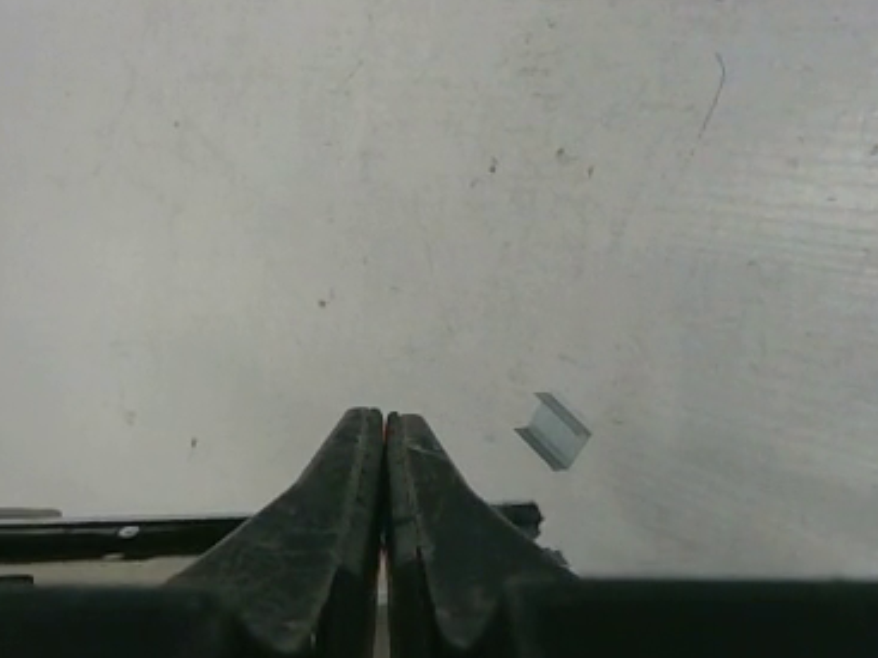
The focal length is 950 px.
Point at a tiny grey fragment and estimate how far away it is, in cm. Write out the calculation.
Position in the image: (558, 436)
Edge pixels: (534, 412), (578, 456)
Size in the image = sqrt((578 - 534)^2 + (456 - 412)^2) = 62 px
Physical size: about 1.7 cm
Distance from the camera = focal length * physical size / size in the image = 950 * 1.7 / 62 = 26.0 cm
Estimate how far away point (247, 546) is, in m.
0.089
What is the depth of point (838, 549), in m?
0.198
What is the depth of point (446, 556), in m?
0.087
